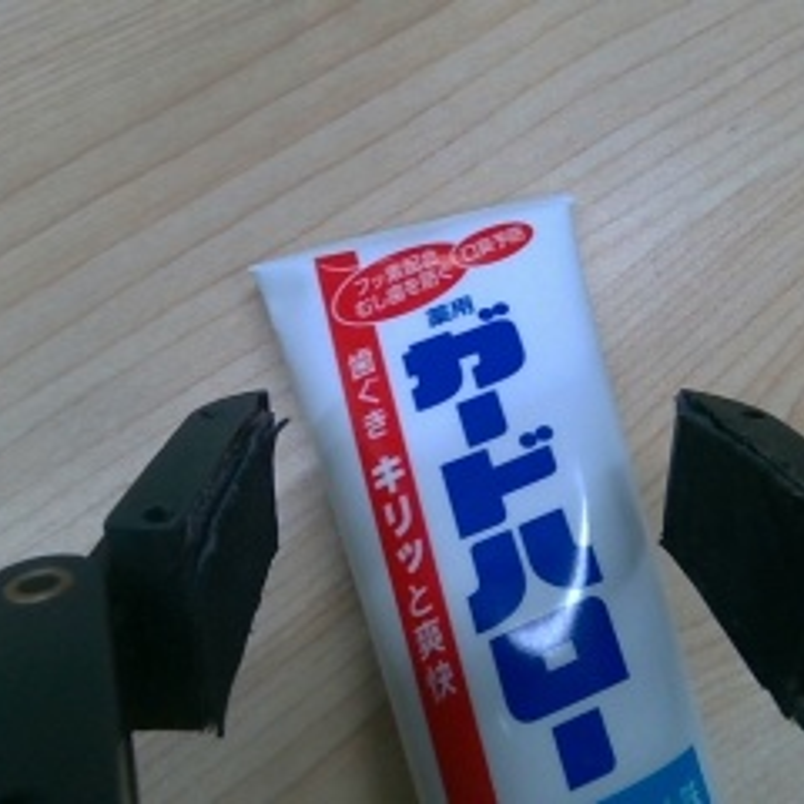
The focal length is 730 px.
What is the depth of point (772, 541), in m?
0.076
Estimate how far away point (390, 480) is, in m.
0.110
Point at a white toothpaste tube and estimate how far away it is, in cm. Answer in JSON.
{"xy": [487, 504], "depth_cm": 10.7}
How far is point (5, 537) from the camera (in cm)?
12.9
